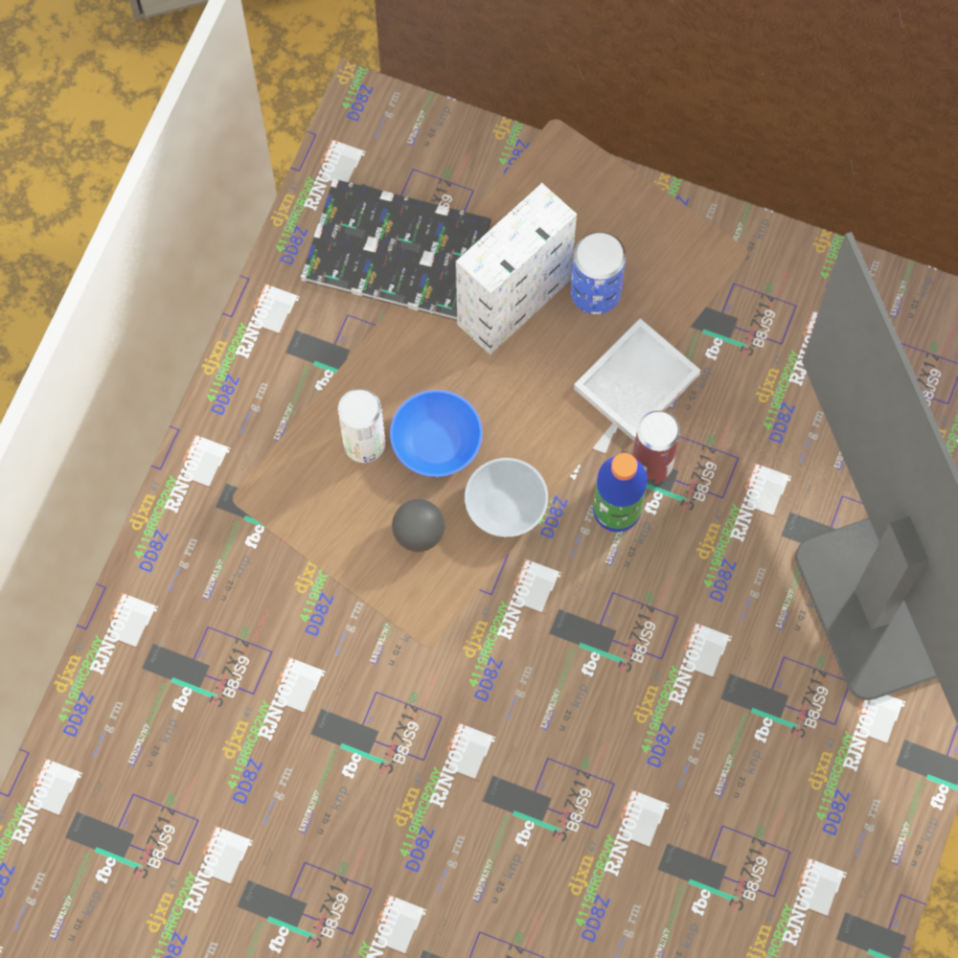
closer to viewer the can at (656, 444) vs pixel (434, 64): The can at (656, 444).
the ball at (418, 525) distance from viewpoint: 9.7 feet.
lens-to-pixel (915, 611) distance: 9.3 feet.
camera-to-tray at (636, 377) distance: 10.1 feet.
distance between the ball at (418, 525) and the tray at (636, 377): 1.2 feet.
